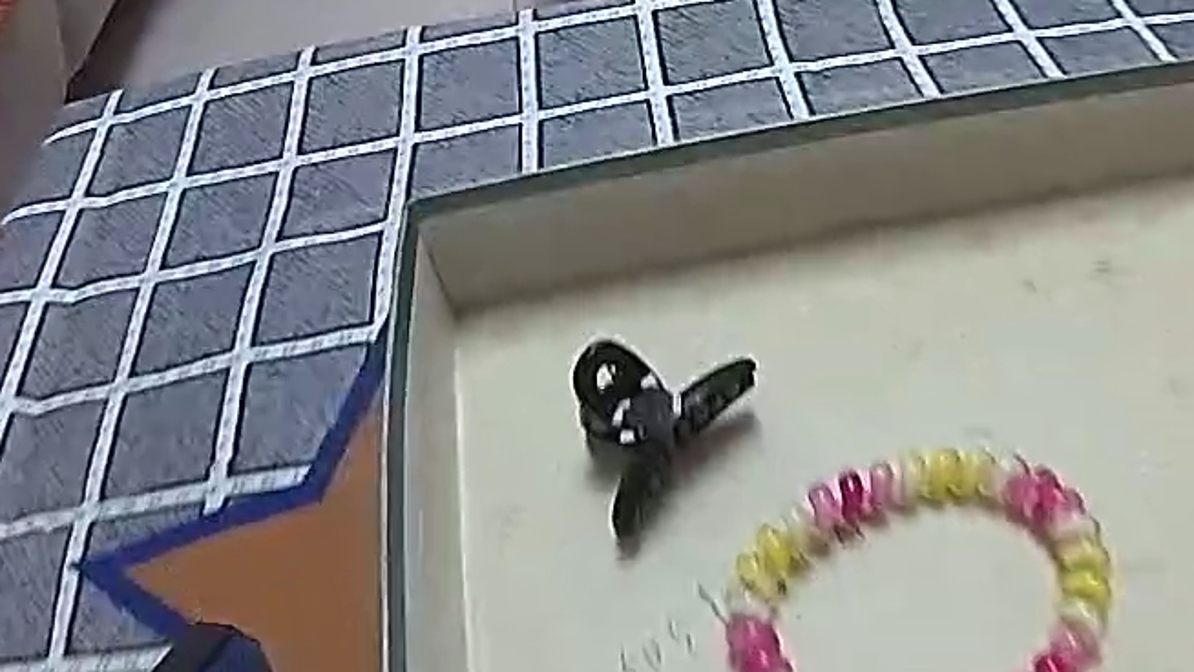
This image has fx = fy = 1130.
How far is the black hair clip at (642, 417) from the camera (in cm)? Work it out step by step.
Physical span ~ 2.7 cm
Edges: (575, 366), (684, 450)
Span in pixels = sqrt((684 - 575)**2 + (450 - 366)**2) = 138 px
Distance = focal length * physical span / span in pixels = 1130 * 2.7 / 138 = 22.1 cm
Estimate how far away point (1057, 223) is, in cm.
27.3
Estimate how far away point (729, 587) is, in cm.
20.9
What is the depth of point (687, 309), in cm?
26.4
